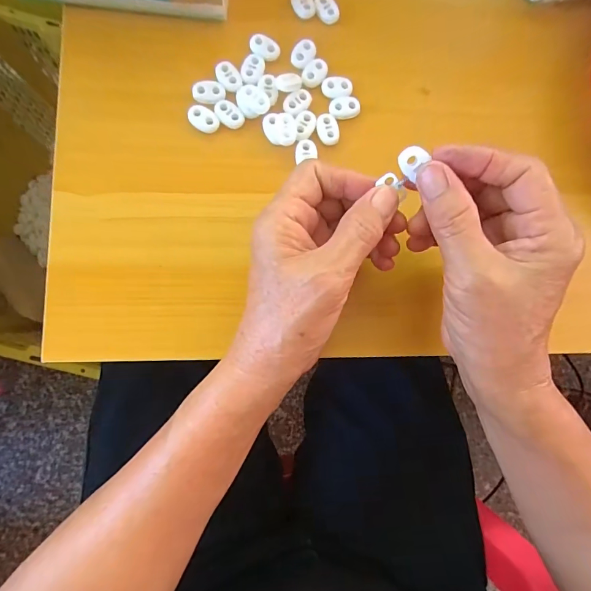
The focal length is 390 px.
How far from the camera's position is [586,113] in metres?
0.282

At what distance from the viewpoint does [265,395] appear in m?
0.212

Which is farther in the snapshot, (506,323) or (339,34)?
(339,34)

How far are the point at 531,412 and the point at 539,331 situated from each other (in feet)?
0.152

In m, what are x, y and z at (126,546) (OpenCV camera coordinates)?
(-0.090, 0.133, 0.206)

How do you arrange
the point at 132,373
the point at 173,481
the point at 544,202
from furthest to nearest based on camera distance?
the point at 132,373
the point at 173,481
the point at 544,202

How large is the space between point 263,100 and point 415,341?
197 millimetres

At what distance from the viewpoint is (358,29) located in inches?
11.78

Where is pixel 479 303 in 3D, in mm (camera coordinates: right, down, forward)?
(91, 4, 191)

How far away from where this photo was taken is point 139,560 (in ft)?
0.682

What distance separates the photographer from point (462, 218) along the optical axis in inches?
7.63

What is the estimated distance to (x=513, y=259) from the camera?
0.193 metres

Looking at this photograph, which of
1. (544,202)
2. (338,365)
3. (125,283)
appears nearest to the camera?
(544,202)

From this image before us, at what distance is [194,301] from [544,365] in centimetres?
21.6

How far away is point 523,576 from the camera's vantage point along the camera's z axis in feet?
1.082

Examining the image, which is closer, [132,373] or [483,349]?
[483,349]

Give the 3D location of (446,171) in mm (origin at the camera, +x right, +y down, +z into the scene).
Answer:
(77, -63, 198)

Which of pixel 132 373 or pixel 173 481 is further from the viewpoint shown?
pixel 132 373

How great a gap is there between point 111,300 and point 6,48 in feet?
1.973

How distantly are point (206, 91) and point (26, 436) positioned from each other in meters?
0.735

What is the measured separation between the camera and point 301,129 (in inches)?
10.79

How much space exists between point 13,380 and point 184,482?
67.7cm

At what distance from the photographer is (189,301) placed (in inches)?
10.63
